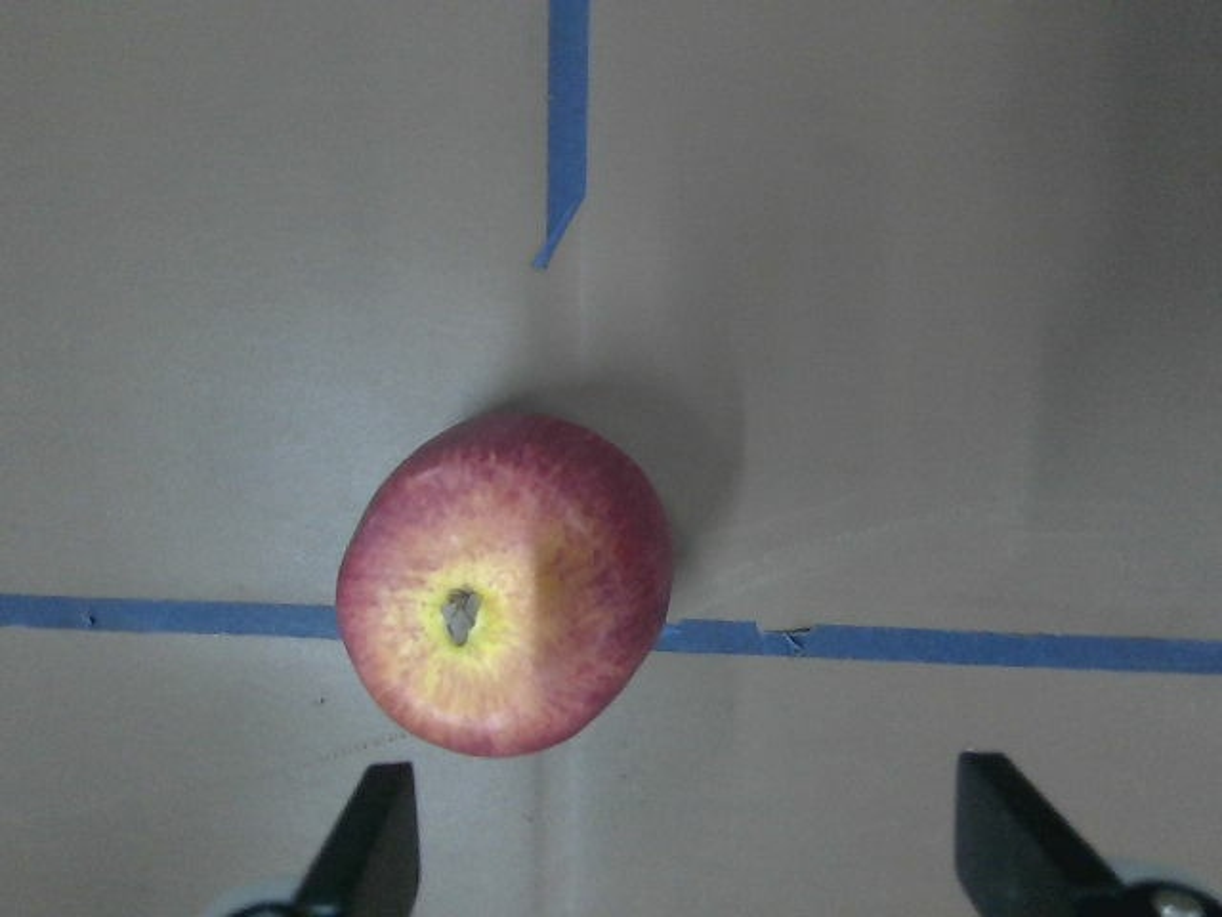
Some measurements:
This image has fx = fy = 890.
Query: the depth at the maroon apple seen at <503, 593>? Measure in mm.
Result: 177
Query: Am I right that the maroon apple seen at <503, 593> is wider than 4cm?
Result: Yes.
